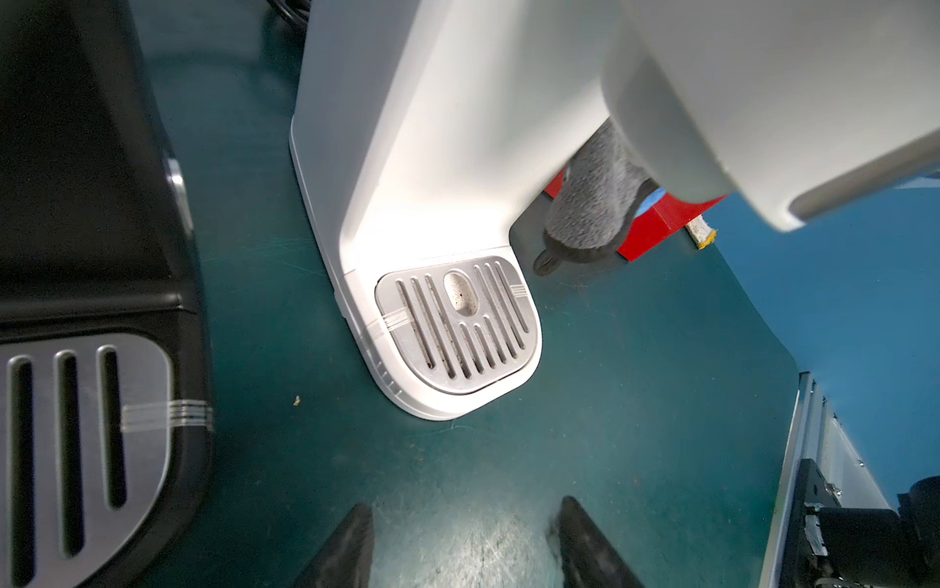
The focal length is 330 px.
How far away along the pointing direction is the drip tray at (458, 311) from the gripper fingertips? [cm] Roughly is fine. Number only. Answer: 10
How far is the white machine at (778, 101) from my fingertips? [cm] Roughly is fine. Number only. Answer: 11
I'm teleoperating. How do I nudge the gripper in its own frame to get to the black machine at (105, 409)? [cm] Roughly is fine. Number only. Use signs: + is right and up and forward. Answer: -11, 1, 1
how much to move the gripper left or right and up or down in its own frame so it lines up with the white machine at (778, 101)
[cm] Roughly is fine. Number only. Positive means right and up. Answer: 6, 9
